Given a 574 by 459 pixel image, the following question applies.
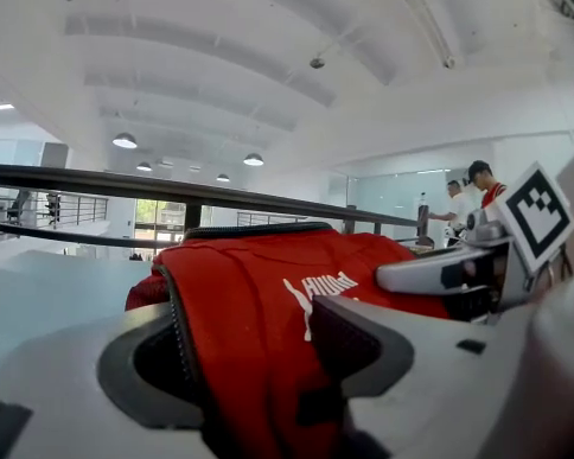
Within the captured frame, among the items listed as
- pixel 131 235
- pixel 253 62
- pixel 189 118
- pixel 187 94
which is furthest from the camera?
pixel 131 235

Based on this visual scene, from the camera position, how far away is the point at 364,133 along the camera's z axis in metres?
3.407

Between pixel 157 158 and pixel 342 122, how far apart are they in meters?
6.484

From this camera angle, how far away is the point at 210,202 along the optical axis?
662 mm

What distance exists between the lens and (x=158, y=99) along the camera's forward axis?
3057mm

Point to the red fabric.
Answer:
(268, 285)

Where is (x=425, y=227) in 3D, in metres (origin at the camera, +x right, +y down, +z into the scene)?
(2.169, 0.014, 2.536)

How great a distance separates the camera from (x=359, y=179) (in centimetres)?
553.4

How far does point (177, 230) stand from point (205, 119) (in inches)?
195.46

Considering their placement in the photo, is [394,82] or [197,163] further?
[197,163]

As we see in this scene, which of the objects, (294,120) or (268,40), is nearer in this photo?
(268,40)

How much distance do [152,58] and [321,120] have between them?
167.69 inches

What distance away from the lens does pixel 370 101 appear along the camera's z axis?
10.332 ft

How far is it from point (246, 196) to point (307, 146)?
4.587 m

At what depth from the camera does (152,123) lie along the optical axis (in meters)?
3.825

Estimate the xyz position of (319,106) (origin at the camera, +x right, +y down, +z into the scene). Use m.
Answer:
(0.926, -3.099, 3.947)

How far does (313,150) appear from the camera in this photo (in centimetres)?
456.8

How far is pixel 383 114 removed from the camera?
9.865ft
